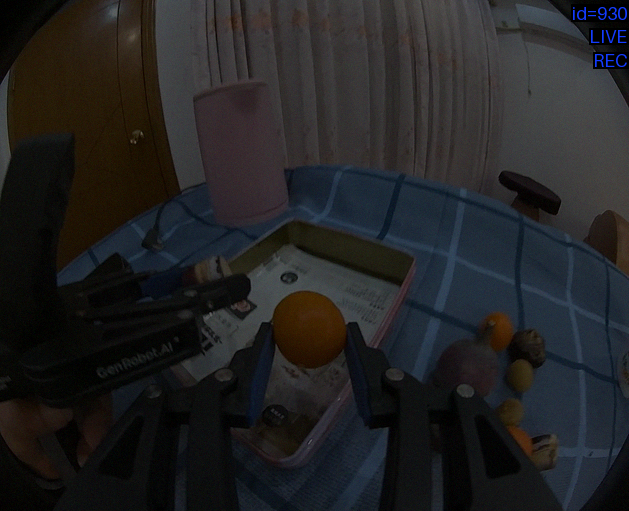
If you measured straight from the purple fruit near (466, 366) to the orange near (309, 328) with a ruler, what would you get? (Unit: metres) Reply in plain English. Somewhere around 0.110 m.
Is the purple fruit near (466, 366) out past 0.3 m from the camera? nope
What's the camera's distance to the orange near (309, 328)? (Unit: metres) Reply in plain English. Roughly 0.102 m.
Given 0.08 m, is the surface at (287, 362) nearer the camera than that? nope
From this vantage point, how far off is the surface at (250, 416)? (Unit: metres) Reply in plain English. About 0.065 m from the camera.
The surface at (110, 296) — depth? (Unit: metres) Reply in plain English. It's roughly 0.117 m from the lens.
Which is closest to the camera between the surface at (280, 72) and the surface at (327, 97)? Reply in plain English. The surface at (280, 72), it seems.
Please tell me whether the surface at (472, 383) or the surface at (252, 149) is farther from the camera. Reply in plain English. The surface at (252, 149) is further away.
